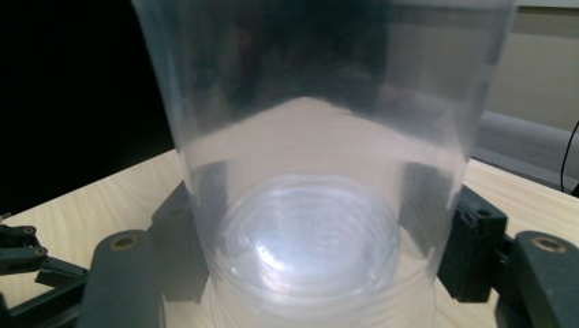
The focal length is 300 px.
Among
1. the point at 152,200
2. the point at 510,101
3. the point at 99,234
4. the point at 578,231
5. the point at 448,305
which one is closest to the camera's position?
the point at 448,305

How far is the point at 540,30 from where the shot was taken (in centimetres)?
115.2

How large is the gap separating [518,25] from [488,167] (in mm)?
1197

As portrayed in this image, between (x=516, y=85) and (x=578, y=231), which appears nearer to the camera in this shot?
(x=578, y=231)

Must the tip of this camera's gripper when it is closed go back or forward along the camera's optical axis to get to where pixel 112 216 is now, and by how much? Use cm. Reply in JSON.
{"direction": "forward", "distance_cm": 25.5}

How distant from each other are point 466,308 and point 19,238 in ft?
1.17

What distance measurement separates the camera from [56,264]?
23.8cm

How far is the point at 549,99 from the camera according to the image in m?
1.22

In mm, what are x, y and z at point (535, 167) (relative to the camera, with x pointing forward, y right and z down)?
(1361, 1141, 18)

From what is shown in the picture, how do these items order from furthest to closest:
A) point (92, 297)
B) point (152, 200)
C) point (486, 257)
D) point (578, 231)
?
point (152, 200), point (578, 231), point (486, 257), point (92, 297)

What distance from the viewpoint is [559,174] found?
1.25 meters

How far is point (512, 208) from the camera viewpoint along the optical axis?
32.3cm

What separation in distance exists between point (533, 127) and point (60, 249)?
5.551 ft

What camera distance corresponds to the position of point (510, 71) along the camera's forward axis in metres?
1.28

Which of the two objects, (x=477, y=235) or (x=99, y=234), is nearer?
(x=477, y=235)

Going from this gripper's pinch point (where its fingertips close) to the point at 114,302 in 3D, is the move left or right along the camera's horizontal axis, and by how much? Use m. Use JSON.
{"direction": "left", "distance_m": 0.038}

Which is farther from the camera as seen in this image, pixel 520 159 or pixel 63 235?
pixel 520 159

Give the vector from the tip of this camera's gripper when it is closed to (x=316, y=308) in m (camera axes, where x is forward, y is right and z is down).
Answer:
(-0.046, -0.003, 0.026)

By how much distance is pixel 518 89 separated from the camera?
129.3 centimetres

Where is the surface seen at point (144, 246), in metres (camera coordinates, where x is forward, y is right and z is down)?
(0.062, -0.031, 0.018)

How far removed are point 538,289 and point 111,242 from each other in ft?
0.28

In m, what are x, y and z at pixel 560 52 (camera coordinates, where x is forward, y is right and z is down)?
(1.130, 1.039, -0.425)

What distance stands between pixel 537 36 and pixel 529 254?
153.8 cm

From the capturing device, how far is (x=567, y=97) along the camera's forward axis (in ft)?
3.85

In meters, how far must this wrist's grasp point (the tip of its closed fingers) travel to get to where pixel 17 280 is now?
0.36

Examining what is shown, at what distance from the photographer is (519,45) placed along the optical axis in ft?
4.01

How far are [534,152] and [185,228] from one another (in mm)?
1718
